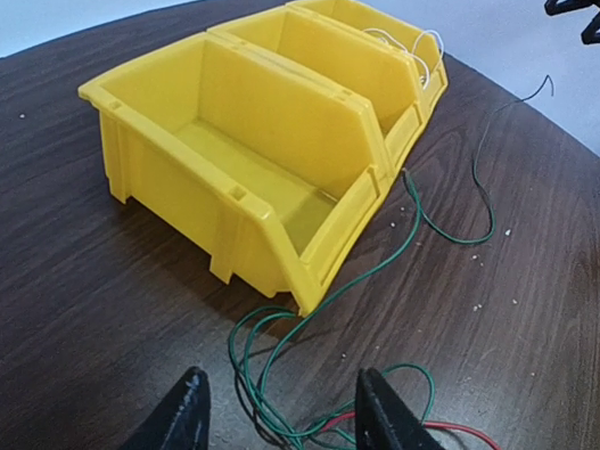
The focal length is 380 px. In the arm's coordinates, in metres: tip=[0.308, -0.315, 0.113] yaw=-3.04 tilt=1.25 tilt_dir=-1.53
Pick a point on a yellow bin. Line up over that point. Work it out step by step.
Yellow bin: at (257, 156)
Spot straight below the gripper: (245, 441)
Error right in the image ≈ -0.003 m
Error up in the image ≈ 0.207 m
Image right, in the arm's axes = (cos(yaw), sin(yaw)) = (cos(-3.04), sin(-3.04)) = (-0.995, -0.101)
Image up, in the arm's axes = (-sin(yaw), cos(yaw)) = (0.101, -0.995)
Move = error right * image right + error up * image up = -0.003 * (-0.995, -0.101) + 0.207 * (0.101, -0.995) = (0.024, -0.206) m
New position = tip + move = (0.308, -0.315) + (0.024, -0.206) = (0.332, -0.521) m
Distance to move = sqrt(0.024^2 + (-0.206)^2) = 0.207 m
Lined up to begin with (within 0.02 m)? 0.207 >= 0.02, so no
